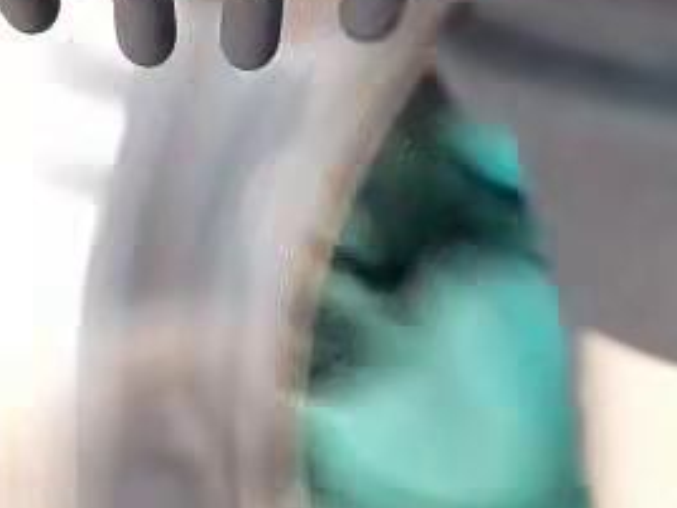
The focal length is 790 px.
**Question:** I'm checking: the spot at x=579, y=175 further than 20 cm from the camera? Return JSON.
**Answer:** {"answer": false}

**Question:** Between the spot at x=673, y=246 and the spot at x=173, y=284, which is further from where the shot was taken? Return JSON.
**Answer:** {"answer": "spot at x=173, y=284"}

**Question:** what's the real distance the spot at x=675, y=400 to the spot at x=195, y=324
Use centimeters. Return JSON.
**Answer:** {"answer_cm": 13.7}

